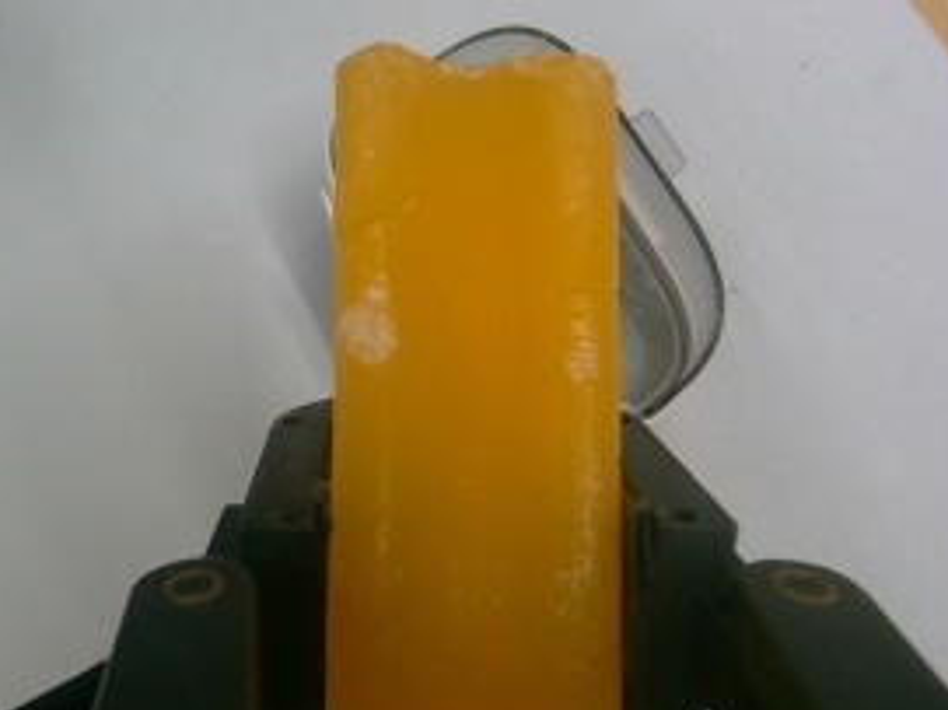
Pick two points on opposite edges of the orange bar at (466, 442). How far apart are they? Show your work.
Real size ~ 2.9 cm
Opposite edges: (333, 442), (616, 444)
Apparent size = sqrt((616 - 333)**2 + (444 - 442)**2) = 283 px
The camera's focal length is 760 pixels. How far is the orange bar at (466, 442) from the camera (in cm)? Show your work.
Distance from the camera = focal length * real size / apparent size = 760 * 2.9 / 283 = 7.8 cm
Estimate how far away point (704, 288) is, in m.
0.202
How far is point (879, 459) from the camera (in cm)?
25.1
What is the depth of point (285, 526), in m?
0.077
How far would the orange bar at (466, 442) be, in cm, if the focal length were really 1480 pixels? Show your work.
Distance from the camera = focal length * real size / apparent size = 1480 * 2.9 / 283 = 15.2 cm
